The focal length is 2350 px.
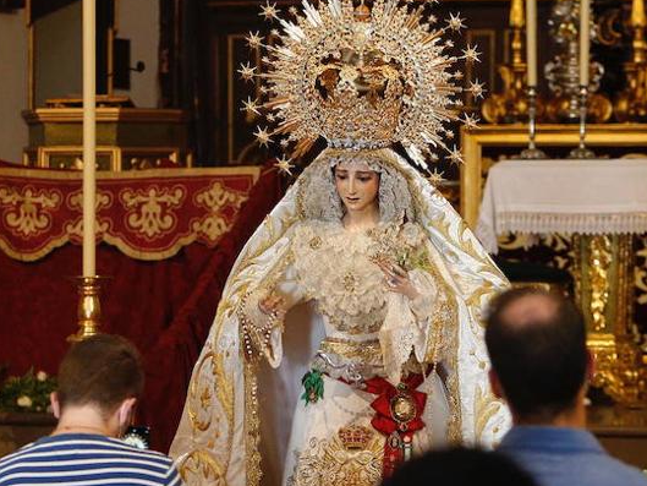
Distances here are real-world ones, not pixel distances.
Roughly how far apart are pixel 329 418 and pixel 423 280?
524mm

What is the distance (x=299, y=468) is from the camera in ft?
23.7

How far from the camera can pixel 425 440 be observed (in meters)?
7.22

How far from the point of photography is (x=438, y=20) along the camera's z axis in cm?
1358

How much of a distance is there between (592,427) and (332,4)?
6.98 ft

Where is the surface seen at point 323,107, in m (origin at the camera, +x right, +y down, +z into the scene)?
(0.00, -0.41, 7.11)

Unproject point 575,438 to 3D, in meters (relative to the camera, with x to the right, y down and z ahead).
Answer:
(0.40, 0.31, 3.76)

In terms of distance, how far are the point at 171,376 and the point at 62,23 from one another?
533 cm

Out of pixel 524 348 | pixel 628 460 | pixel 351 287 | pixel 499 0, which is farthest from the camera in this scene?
pixel 499 0

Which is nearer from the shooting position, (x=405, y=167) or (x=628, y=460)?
(x=405, y=167)

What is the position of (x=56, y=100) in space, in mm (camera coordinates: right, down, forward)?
(-1225, -652, 10783)

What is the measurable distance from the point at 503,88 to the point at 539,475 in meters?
8.53

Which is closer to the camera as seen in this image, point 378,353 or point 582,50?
point 378,353

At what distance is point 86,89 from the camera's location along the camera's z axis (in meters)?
5.62

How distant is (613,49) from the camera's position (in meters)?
12.2

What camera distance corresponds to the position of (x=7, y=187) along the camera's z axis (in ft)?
31.7

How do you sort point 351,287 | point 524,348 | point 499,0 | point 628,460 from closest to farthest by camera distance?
point 524,348 < point 351,287 < point 628,460 < point 499,0

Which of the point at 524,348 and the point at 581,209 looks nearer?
the point at 524,348

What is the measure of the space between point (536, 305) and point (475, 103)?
918 cm

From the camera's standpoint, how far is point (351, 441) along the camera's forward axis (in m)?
7.14

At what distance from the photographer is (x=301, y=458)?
7219 mm

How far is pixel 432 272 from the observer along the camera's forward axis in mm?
7098

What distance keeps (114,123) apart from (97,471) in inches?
249
